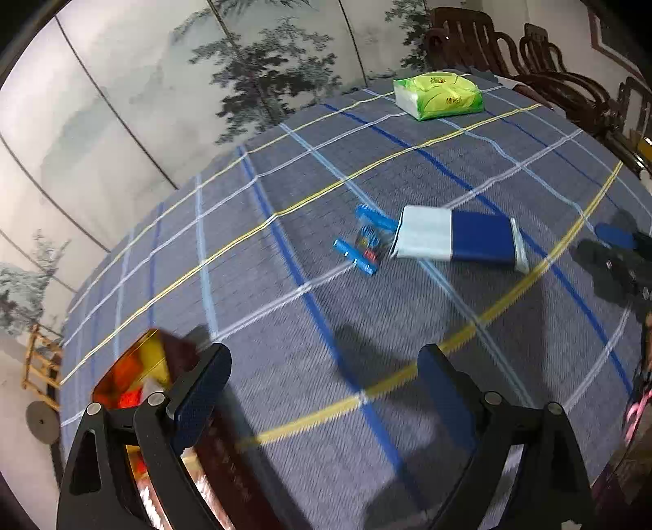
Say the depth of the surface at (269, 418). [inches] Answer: 7.0in
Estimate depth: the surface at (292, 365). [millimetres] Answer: 195mm
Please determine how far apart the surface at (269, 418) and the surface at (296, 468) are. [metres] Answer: 0.048m
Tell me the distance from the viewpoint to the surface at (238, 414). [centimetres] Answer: 18.5cm
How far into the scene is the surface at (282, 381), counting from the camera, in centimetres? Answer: 19.0cm
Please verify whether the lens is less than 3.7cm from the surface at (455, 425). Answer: No
